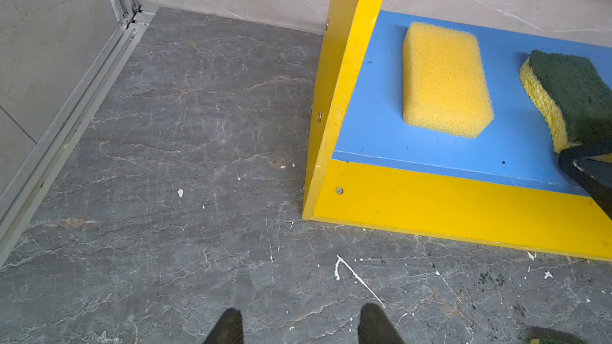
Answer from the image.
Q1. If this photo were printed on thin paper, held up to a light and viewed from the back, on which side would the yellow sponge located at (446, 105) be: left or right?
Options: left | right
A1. left

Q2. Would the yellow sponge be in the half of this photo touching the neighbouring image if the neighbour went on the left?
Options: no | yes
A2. no

